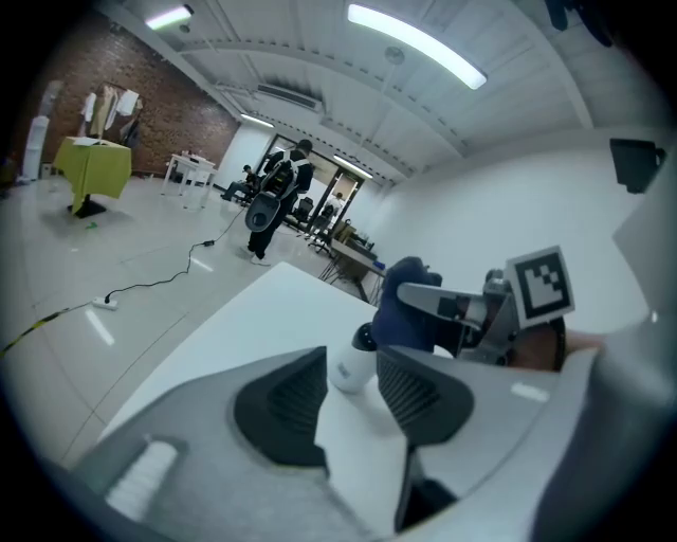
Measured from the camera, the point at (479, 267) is 1049 millimetres away.
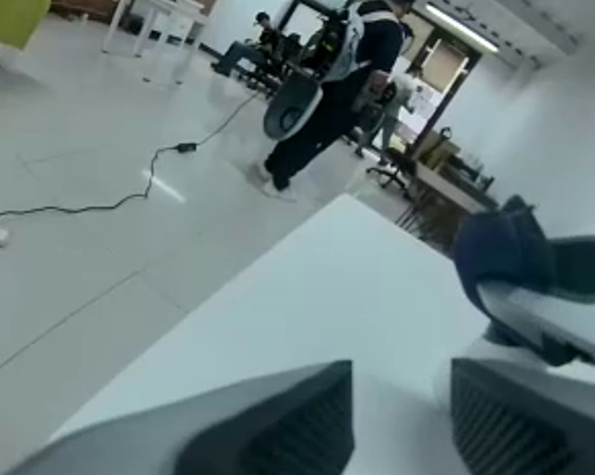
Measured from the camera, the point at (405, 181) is 3873 millimetres away.
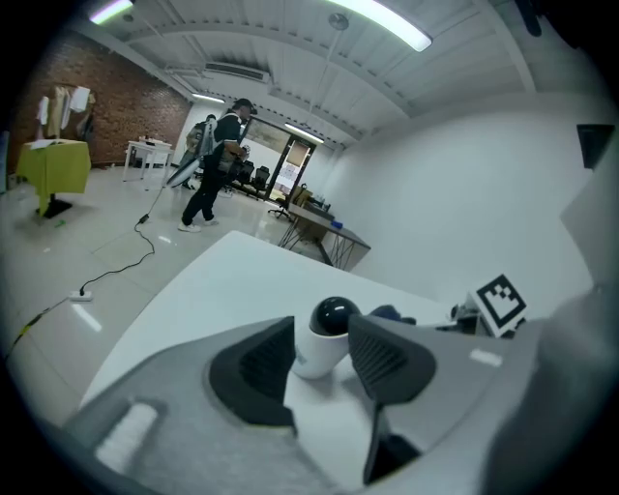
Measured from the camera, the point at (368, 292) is 474 millimetres away.
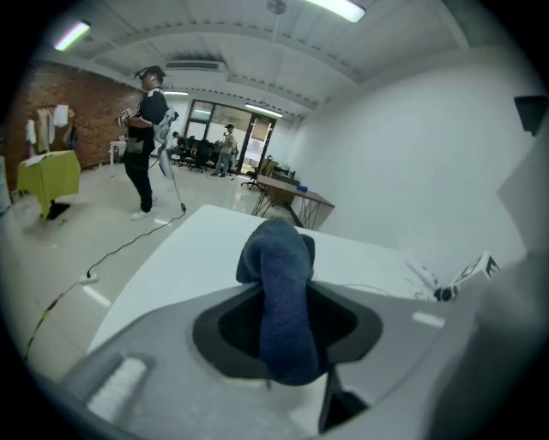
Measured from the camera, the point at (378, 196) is 1013 millimetres away.
